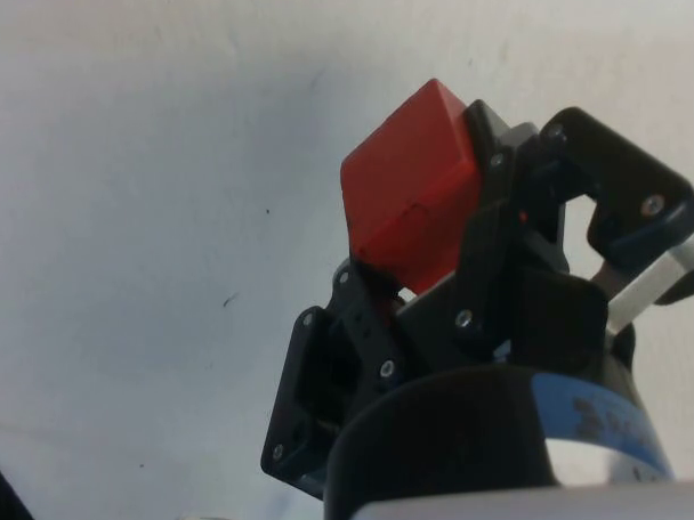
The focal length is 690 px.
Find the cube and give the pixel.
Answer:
[411, 187]

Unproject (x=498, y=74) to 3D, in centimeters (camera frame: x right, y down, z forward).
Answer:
(8.0, -9.8, 37.2)

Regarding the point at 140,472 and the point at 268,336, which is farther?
the point at 140,472

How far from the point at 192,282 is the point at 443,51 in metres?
0.220

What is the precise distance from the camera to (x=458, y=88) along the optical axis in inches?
14.85

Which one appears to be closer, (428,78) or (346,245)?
(428,78)

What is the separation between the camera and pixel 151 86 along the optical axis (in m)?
0.371

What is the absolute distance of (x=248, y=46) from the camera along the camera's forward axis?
1.176 ft

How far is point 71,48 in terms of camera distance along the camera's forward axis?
1.172ft

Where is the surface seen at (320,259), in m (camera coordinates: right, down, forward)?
(-0.018, 0.000, 0.452)

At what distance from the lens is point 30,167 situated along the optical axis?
1.316 feet

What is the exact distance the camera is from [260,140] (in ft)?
1.294

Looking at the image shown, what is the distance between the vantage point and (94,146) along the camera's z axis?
39.4 cm

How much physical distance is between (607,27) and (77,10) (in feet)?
0.867

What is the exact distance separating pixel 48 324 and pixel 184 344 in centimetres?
9.2

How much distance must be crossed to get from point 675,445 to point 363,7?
1.527 feet

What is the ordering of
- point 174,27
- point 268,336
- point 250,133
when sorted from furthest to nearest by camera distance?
1. point 268,336
2. point 250,133
3. point 174,27

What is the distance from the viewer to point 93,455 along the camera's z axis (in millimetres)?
585
